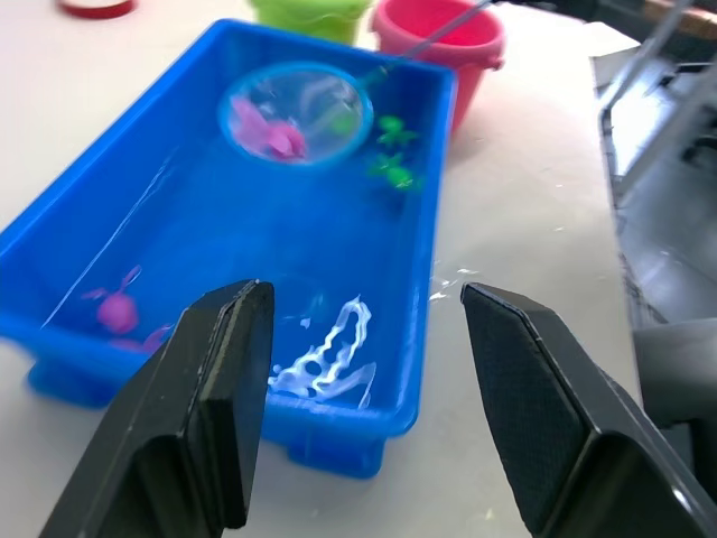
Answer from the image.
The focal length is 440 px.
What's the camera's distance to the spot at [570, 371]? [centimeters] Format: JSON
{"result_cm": 6.2}

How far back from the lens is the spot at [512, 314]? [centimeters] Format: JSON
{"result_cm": 7.4}

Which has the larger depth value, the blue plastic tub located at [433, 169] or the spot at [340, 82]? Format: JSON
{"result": "blue plastic tub located at [433, 169]"}

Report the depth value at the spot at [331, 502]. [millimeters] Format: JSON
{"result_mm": 202}

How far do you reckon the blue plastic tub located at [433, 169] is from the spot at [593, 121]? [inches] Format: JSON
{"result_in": 13.7}

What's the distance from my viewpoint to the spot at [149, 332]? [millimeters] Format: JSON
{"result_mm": 230}

